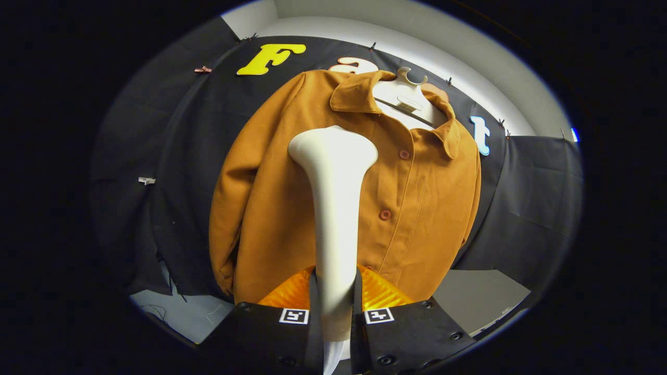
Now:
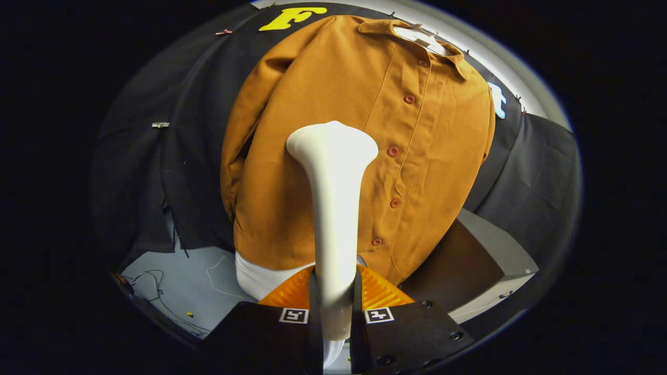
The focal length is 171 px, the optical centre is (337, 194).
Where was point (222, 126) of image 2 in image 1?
[206, 195]
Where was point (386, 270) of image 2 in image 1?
hidden
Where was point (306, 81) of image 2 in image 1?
[272, 209]
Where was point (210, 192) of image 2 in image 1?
[202, 254]
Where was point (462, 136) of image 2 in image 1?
[440, 235]
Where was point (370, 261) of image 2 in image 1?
hidden
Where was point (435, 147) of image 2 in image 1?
[410, 255]
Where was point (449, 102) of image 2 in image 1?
[430, 201]
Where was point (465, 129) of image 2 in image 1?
[444, 226]
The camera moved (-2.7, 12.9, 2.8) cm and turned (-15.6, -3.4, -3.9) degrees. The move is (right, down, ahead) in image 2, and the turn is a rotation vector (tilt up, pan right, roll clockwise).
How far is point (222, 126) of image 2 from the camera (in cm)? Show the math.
Match in image 1: (206, 195)
Lens distortion: too large to triangulate
Depth ≈ 50.0 cm
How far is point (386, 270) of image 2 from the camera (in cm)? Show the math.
Match in image 1: hidden, so can't triangulate
Depth ≈ 26.2 cm
